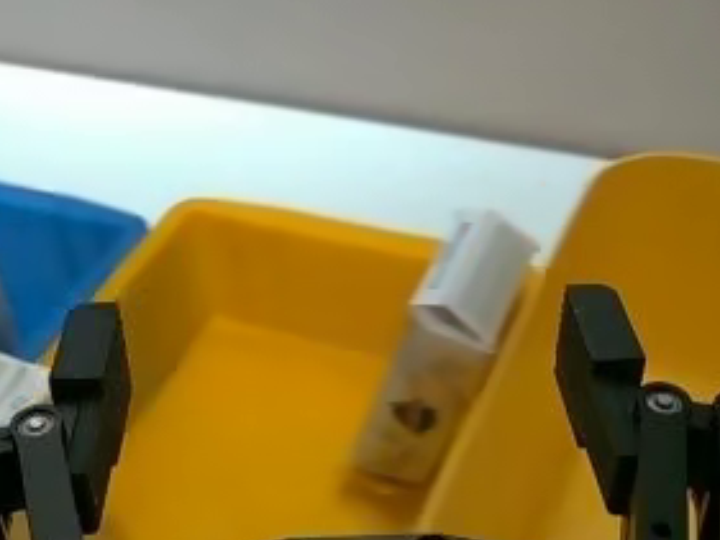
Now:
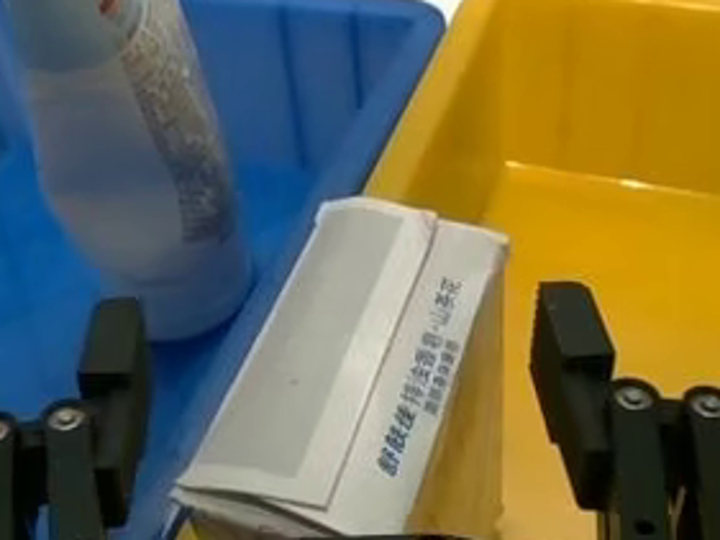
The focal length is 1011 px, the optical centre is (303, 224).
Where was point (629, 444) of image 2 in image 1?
on the gripper
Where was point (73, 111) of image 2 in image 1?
out of view
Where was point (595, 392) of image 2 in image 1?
on the gripper
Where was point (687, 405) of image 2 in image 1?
on the gripper
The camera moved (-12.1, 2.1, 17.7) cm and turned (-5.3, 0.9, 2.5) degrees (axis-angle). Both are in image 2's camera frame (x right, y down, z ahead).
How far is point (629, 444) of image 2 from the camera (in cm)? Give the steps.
In image 1: it moves with the camera, so can't triangulate
Depth by eye ≈ 14.9 cm
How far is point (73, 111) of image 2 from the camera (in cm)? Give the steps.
In image 1: out of view, so can't triangulate
Depth by eye ≈ 23.7 cm
